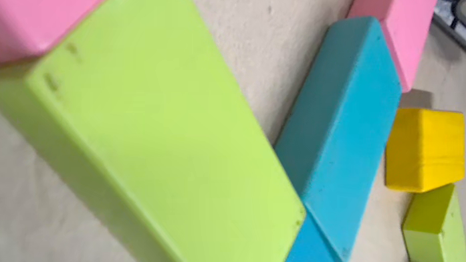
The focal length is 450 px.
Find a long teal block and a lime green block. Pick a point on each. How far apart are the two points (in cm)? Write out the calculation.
Long teal block: pixel (329, 148), depth: about 10.1 cm
Lime green block: pixel (129, 107), depth: about 6.1 cm
Offset across the image: about 3.6 cm
Depth offset = 10.1 - 6.1 = 4.0 cm
Straight-line distance = sqrt(offset across the image^2 + depth offset^2) = sqrt(3.6^2 + 4.0^2) = 5.4 cm
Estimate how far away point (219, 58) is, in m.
0.073
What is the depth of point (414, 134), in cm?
15.5
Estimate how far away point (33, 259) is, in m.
0.061
